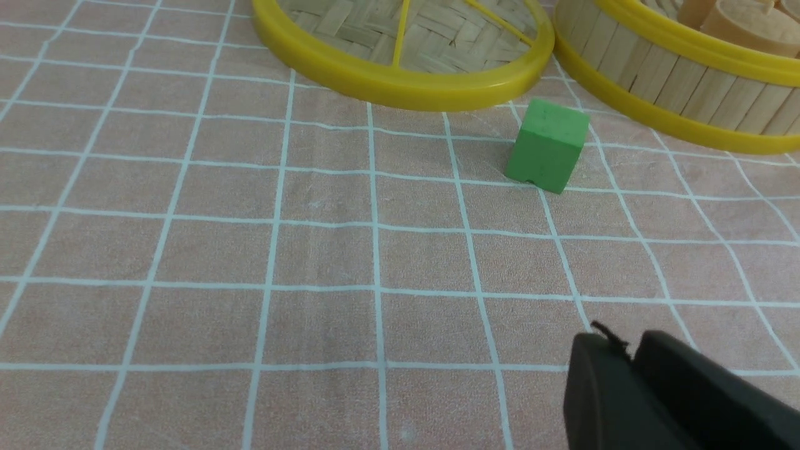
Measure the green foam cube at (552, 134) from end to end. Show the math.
Physical span ≈ 4.4 cm
Opposite edges: (535, 184), (562, 106)
Span in pixels = sqrt((562 - 535)^2 + (184 - 106)^2) = 83 px
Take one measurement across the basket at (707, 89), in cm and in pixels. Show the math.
Physical span ≈ 6.3 cm
Opposite edges: (658, 129), (695, 31)
Span in pixels = sqrt((695 - 658)^2 + (129 - 31)^2) = 105 px
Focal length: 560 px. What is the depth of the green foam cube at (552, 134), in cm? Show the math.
Depth = focal length * physical span / span in pixels = 560 * 4.4 / 83 = 29.7 cm
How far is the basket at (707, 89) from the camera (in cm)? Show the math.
Depth = focal length * physical span / span in pixels = 560 * 6.3 / 105 = 33.6 cm
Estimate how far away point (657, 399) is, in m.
0.098
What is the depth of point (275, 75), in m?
0.342
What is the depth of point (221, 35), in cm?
36.3
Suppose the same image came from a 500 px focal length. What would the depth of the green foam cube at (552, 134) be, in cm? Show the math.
Depth = focal length * physical span / span in pixels = 500 * 4.4 / 83 = 26.5 cm
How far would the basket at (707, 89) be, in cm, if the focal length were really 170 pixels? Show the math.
Depth = focal length * physical span / span in pixels = 170 * 6.3 / 105 = 10.2 cm
